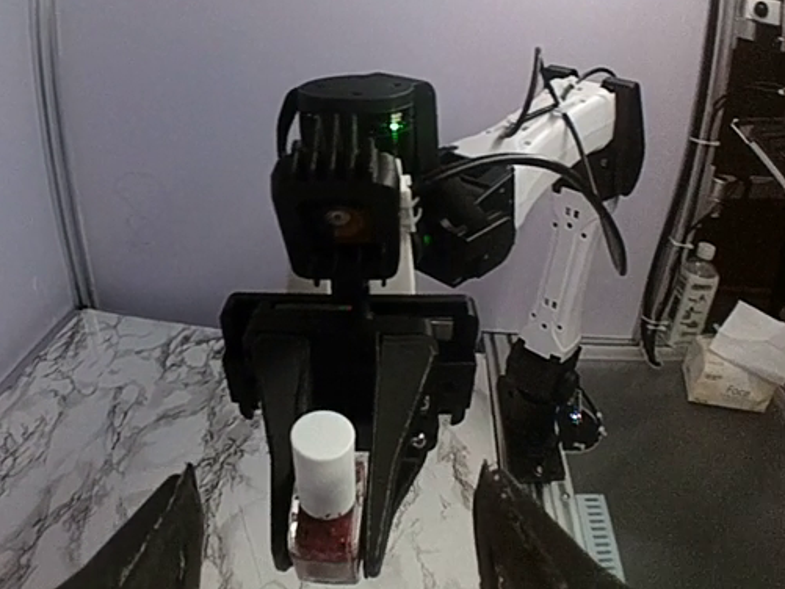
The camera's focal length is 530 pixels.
In the image from the wrist camera, what shift lines the gripper up on the bottle located at x=326, y=513? Roughly is fine.
Answer: left by 0 centimeters and down by 4 centimeters
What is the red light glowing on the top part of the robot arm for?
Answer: The light is green, not red; its purpose isn't shown.
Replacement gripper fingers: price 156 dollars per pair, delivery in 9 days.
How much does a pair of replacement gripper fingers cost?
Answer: A pair of replacement gripper fingers costs 156 dollars.
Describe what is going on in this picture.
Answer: A black and white robot arm faces the camera above a marble-patterned surface, holding a small item between its black gripper fingers. Two dark fingertips of the camera's own gripper poke in at the bottom. Plain pale panels stand behind, and a clear bottle and a tissue box sit off to the right.
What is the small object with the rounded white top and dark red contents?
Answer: It looks like a small bottle of nail polish.
